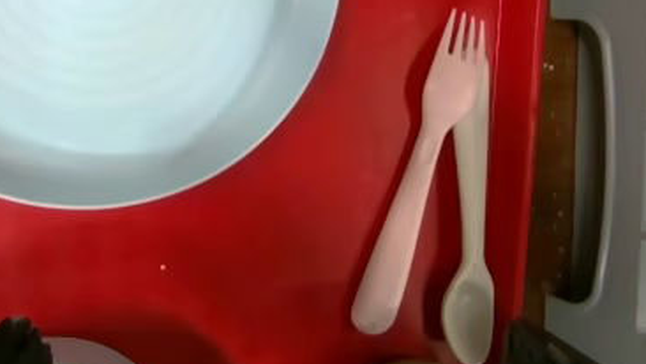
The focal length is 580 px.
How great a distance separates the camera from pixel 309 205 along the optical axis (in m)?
0.258

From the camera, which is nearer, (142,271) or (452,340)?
(142,271)

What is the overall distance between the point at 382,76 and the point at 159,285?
133 millimetres

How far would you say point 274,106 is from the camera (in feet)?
0.749

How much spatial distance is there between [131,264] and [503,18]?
0.206 meters

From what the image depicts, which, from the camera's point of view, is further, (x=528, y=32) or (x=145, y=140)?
(x=528, y=32)

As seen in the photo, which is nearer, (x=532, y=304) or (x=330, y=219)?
(x=330, y=219)

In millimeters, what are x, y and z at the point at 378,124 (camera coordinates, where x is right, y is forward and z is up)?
(25, 265, 27)

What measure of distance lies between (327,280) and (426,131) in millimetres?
83

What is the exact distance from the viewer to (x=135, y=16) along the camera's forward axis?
209 mm

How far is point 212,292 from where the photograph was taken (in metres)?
0.248

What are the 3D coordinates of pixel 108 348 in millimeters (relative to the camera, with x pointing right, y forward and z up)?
(-88, 231, -68)

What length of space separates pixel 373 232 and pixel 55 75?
0.155 metres

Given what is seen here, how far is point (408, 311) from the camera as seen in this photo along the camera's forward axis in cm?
29.3

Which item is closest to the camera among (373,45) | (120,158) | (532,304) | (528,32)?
(120,158)

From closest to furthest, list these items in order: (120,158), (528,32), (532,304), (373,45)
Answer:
(120,158)
(373,45)
(528,32)
(532,304)

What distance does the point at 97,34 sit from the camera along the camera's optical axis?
0.204m

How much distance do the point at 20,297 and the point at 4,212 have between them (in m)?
0.034

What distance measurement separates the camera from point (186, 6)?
21.5cm

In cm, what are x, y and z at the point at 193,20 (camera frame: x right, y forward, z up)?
(-5.1, 21.7, 6.3)

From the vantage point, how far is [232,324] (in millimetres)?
254

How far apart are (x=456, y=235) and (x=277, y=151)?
10.7 centimetres

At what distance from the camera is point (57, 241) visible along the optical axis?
0.707 ft
